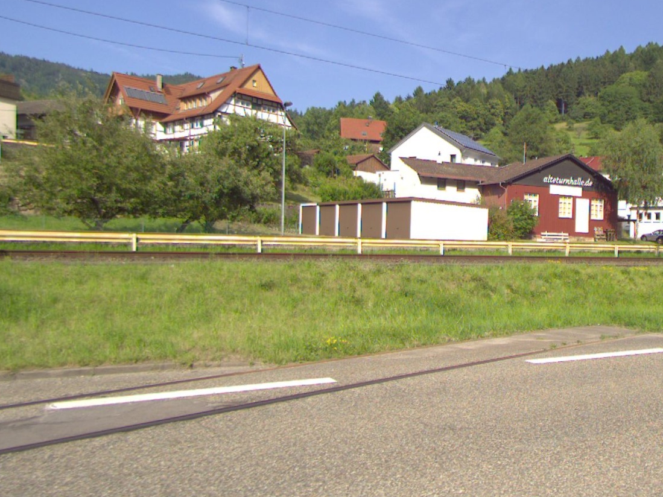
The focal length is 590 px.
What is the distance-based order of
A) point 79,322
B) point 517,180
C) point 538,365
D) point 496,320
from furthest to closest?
point 517,180, point 496,320, point 79,322, point 538,365

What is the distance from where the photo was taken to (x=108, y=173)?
2755cm

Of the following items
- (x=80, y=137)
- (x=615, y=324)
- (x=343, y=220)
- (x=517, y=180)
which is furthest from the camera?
(x=517, y=180)

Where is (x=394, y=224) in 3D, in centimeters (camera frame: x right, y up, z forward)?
(374, 140, 3494)

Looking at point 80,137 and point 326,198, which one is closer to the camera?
point 80,137

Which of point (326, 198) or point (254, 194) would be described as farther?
point (326, 198)

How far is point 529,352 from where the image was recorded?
28.5ft

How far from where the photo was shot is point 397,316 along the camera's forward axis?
10965mm

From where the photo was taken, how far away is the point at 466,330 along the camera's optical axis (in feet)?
34.4

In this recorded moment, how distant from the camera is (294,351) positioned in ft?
27.6

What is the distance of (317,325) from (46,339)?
11.9ft

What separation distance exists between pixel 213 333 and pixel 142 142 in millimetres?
20025

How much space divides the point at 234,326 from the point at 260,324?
408 millimetres

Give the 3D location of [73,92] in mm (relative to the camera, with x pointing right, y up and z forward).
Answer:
(-10790, 6401, 27657)

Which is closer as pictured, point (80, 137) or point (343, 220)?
point (80, 137)

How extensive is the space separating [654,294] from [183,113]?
208 feet

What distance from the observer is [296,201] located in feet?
169

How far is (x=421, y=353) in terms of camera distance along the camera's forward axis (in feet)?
28.9

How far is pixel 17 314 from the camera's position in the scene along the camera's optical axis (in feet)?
29.7

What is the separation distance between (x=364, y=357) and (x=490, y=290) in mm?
6653

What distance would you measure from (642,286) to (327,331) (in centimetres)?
1262

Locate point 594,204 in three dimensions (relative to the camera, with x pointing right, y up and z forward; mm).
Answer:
(25123, 4035, 53685)

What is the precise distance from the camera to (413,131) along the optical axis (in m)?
68.6
